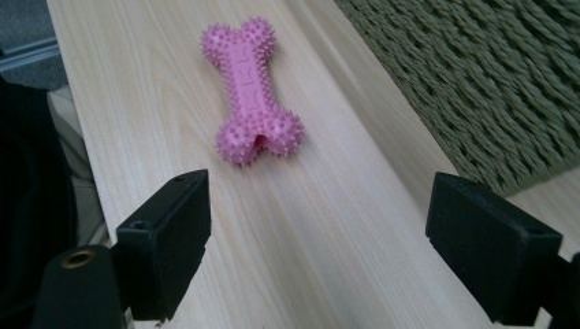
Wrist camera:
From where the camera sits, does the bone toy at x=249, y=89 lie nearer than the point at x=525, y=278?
no
